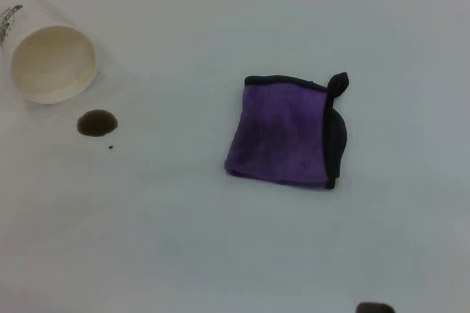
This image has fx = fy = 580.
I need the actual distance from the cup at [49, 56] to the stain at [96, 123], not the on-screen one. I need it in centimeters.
9.4 centimeters.
